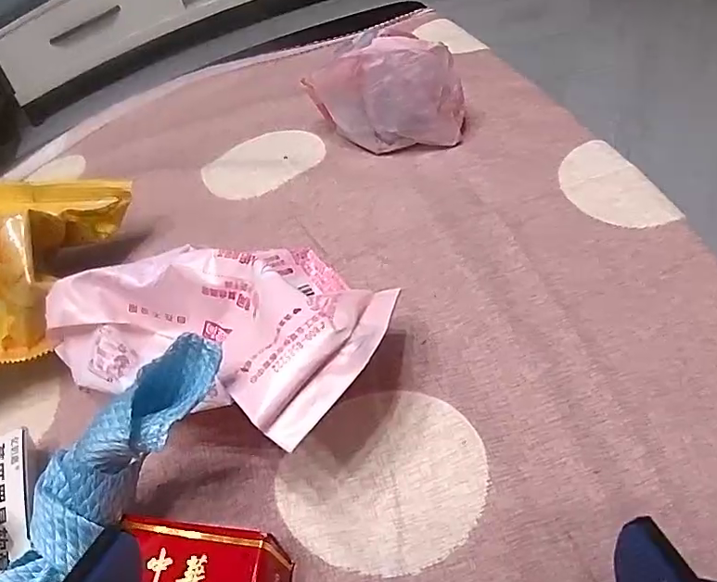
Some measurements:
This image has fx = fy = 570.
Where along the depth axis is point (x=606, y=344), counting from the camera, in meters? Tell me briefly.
Seen from the camera, point (x=606, y=344) lies at a depth of 0.199 m.

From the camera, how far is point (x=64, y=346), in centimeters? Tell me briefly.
Point (x=64, y=346) is at a depth of 20.9 cm.

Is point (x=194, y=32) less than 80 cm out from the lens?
No.

